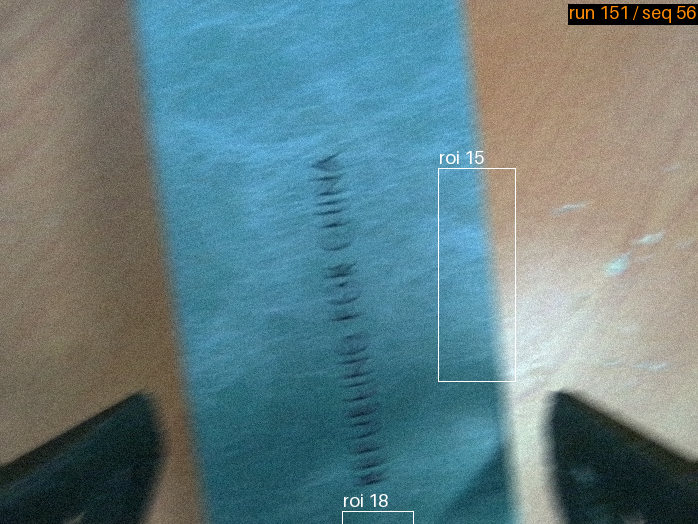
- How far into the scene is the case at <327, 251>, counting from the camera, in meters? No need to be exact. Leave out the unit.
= 0.08
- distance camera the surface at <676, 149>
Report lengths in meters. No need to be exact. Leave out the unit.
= 0.14
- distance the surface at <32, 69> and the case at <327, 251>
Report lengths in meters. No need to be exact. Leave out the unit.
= 0.09
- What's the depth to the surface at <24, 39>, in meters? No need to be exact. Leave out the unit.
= 0.10
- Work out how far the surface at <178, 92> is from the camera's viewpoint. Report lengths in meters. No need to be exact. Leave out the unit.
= 0.08
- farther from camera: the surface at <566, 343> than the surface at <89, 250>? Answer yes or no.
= Yes
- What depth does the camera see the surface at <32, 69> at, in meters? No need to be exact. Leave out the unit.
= 0.10
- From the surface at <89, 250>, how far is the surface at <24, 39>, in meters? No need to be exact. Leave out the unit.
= 0.05
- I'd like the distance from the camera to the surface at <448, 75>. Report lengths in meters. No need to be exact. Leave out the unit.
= 0.09
